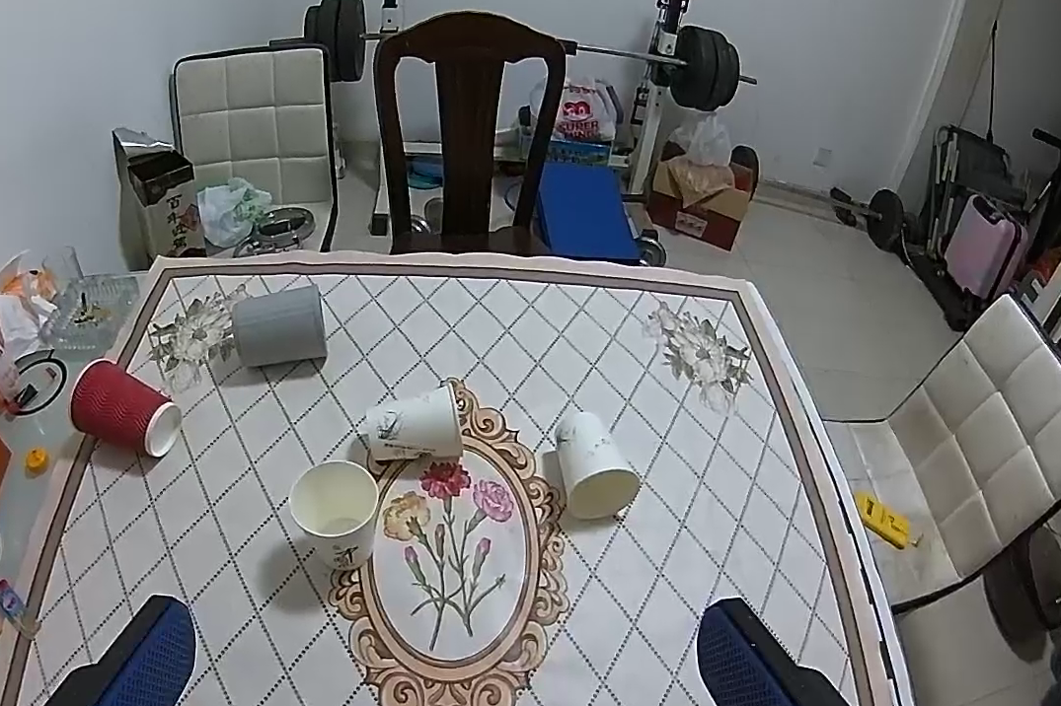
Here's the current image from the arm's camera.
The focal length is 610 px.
Query: width check, the white paper cup at (599,481) vs 3 centimetres: is it wider
Return a boolean.
Result: true
Query: How far is the white paper cup at (599,481) from me, looking through this camera in centimetres? No need to be exact.
Result: 55
Query: Along whichever side is longest, how long is the white paper cup at (599,481) in centimetres? No need to be exact.
Result: 11
Query: dist the white paper cup at (599,481) to the red ribbed cup at (116,410) in centimetres? No need to be exact.
Result: 49
Query: What distance is the red ribbed cup at (116,410) from the camera at in centimetres? No need to be exact.
Result: 57
